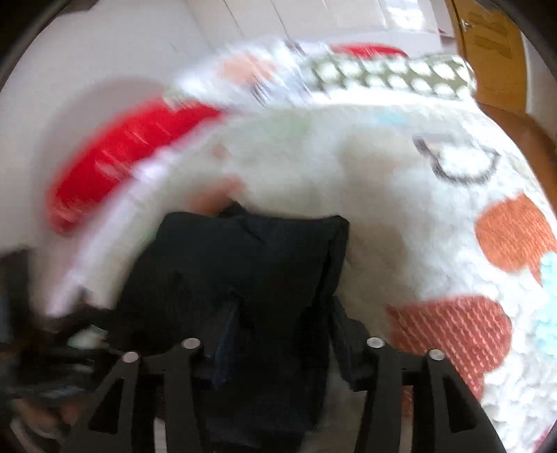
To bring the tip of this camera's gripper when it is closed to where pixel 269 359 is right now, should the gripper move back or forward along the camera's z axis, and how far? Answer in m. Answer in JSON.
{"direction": "back", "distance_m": 0.022}

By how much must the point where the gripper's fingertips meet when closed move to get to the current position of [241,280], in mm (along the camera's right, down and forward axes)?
(-25, -16, 3)

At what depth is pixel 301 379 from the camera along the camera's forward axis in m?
0.102

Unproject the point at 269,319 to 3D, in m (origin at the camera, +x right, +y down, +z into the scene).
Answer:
(-0.006, 0.040, 0.116)

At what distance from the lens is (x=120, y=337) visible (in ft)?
0.371

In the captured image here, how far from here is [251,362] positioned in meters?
0.108

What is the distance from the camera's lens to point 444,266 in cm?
11.3

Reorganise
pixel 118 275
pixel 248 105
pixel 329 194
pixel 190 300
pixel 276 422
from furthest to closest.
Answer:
1. pixel 248 105
2. pixel 118 275
3. pixel 329 194
4. pixel 190 300
5. pixel 276 422

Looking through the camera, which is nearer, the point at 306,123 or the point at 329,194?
the point at 329,194

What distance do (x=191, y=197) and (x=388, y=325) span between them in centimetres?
29.6

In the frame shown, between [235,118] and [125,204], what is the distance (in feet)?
1.132

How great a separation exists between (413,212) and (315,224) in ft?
0.290

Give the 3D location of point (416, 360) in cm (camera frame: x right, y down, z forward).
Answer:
(5.7, 4.7, 6.6)

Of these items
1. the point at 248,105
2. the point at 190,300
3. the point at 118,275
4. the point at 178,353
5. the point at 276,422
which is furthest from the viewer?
the point at 248,105

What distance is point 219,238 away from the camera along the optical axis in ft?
0.516

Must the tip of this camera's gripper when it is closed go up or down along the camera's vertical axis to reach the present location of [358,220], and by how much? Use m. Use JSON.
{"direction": "up", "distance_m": 0.058}

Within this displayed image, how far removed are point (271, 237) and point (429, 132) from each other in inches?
10.03

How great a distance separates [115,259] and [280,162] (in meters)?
0.310

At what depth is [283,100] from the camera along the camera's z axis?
0.446m

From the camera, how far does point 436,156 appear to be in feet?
0.561

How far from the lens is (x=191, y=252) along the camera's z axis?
161mm

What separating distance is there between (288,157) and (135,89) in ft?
5.690

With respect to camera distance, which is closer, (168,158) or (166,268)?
(166,268)

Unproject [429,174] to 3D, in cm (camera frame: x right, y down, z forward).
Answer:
(14.5, -7.0, 16.3)

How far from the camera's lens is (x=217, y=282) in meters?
0.139

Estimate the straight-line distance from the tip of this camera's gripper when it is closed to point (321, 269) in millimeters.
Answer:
34
